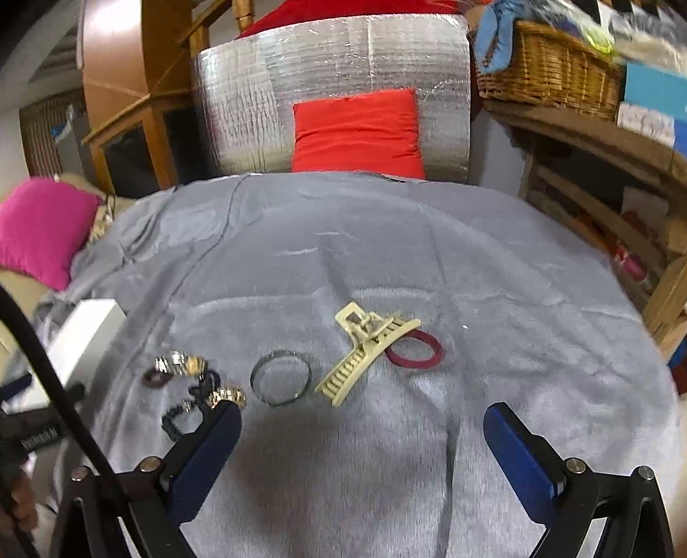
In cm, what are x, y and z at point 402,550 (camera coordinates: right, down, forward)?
(3.7, 17.9, 12.8)

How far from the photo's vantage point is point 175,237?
0.646 m

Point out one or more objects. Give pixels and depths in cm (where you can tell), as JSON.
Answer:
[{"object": "dark red band", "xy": [417, 350]}, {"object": "bangle", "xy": [281, 377]}, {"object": "watch", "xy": [178, 365], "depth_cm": 29.0}, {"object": "wicker basket", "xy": [549, 72]}]

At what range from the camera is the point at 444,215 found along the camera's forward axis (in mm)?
497

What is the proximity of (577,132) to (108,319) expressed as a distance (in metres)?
0.869

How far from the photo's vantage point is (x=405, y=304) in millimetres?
330

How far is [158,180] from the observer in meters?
0.907

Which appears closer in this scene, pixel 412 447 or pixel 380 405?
pixel 412 447

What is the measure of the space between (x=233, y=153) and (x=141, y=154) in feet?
1.267

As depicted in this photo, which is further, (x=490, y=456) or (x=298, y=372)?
(x=298, y=372)

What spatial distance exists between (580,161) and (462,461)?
39.82 inches

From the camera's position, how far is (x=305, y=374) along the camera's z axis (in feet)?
0.870

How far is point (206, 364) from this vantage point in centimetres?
28.9

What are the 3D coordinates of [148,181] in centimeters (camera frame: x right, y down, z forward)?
(-76.3, -40.6, 91.8)

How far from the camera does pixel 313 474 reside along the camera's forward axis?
18.5 cm

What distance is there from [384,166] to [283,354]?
68.1cm

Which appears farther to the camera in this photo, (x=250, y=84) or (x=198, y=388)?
(x=250, y=84)

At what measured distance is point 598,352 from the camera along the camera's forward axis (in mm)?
225
